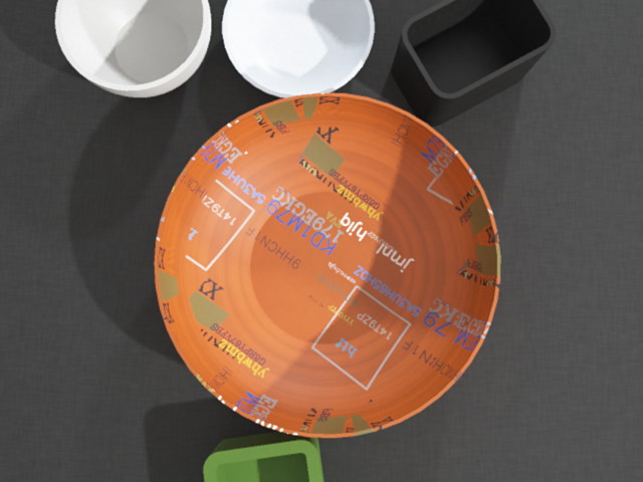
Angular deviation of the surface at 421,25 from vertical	0 degrees
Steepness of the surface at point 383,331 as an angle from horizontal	25 degrees
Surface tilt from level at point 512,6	90 degrees
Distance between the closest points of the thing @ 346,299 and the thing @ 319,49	1.9cm
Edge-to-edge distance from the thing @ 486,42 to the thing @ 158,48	13.0cm
